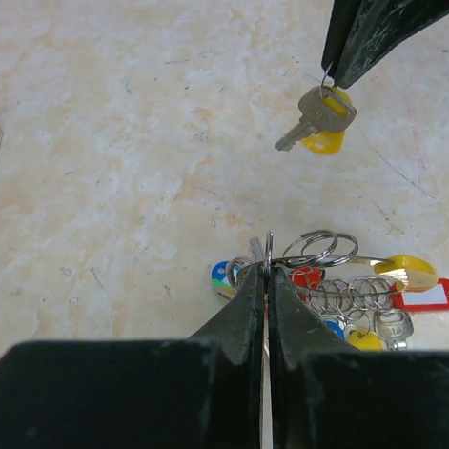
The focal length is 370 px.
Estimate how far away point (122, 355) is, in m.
0.034
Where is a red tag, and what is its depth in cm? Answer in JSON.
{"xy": [444, 297], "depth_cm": 25.2}
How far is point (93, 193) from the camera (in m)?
0.308
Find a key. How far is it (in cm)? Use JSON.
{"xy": [393, 323], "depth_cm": 24.7}
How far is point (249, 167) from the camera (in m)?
0.309
